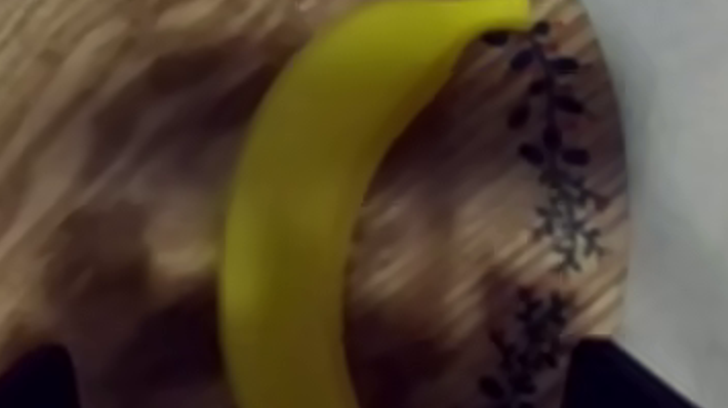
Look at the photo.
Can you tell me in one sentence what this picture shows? A yellow banana lies on a brown, wood-patterned surface decorated with dark leafy sprigs, with two dark gripper fingertips showing at the bottom corners.
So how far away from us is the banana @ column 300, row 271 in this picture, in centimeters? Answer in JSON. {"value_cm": 18.4}
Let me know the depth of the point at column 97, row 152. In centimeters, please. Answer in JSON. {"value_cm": 21.8}
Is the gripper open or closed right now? It's open.
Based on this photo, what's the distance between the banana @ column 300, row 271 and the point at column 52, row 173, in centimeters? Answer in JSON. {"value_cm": 8.6}
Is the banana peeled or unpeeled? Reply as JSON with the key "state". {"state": "unpeeled"}
